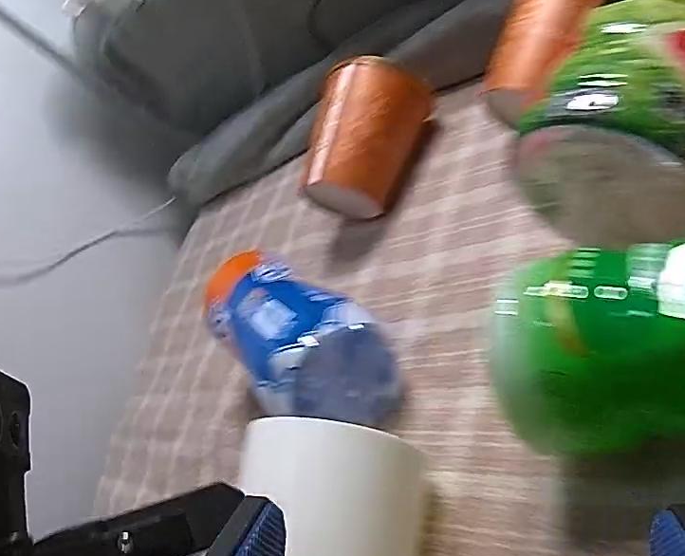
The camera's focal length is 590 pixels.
### What distance is there between the spot at (451, 171) and the spot at (164, 169)?
(A) 42.4 centimeters
(B) 70.0 centimeters
(A)

### Note to self: check how much farther the spot at (188, 403) is from the camera than the spot at (236, 415).
(A) 5.4 centimeters
(B) 3.4 centimeters
(A)

### Give me the range from the camera to the spot at (361, 354).
(A) 24.6 centimeters
(B) 46.8 centimeters
(A)

### I'm trying to figure out if the spot at (100, 302) or the spot at (451, 171) is closer to the camera. Which?
(A) the spot at (451, 171)
(B) the spot at (100, 302)
(A)

